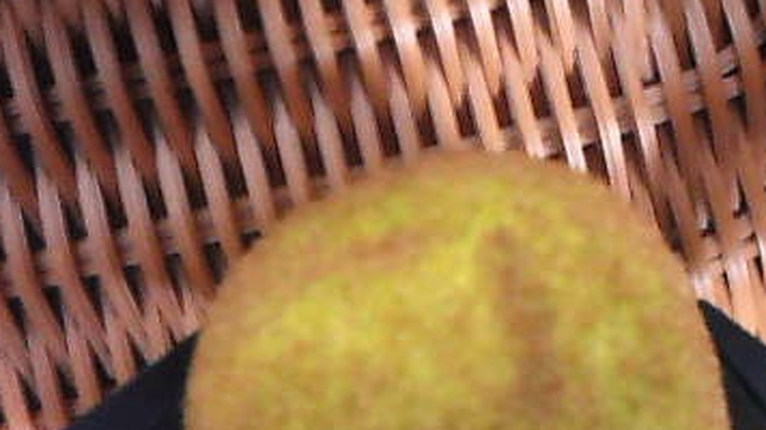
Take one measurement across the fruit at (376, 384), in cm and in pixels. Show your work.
True size ≈ 5.0 cm
Edges: (190, 384), (719, 384)
Size in pixels = 719 − 190 = 529 px
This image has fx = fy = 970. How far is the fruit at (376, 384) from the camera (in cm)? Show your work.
Distance from the camera = focal length × true size ÷ size in pixels = 970 × 5.0 ÷ 529 = 9.2 cm
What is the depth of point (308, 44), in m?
0.13
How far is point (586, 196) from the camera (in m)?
0.10
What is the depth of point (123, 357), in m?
0.14
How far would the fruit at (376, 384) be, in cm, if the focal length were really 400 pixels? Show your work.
Distance from the camera = focal length × true size ÷ size in pixels = 400 × 5.0 ÷ 529 = 3.8 cm
